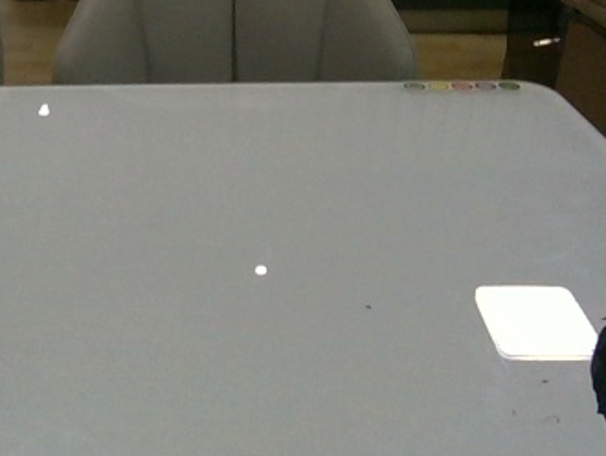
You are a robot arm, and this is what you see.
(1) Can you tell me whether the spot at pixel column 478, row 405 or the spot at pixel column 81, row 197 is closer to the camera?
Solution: The nearer one is the spot at pixel column 478, row 405.
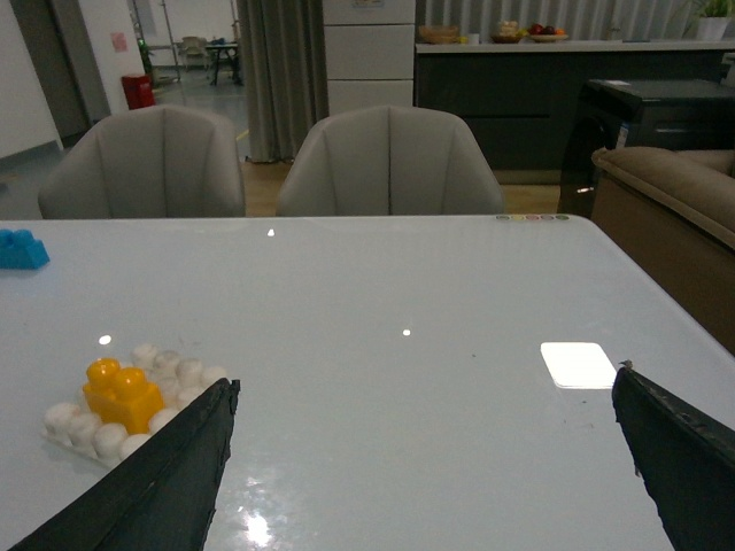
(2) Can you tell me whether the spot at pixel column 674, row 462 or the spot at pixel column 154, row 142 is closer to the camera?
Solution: The nearer one is the spot at pixel column 674, row 462.
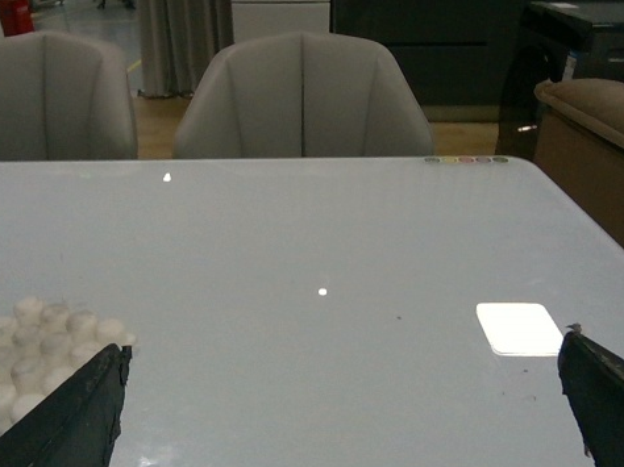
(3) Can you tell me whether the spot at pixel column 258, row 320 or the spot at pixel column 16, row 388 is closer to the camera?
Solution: The nearer one is the spot at pixel column 16, row 388.
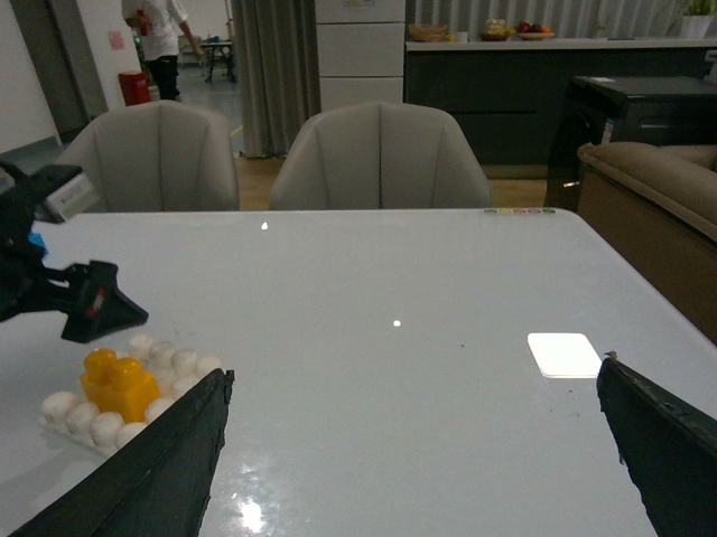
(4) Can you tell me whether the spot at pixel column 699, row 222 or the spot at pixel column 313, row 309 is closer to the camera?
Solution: The nearer one is the spot at pixel column 313, row 309.
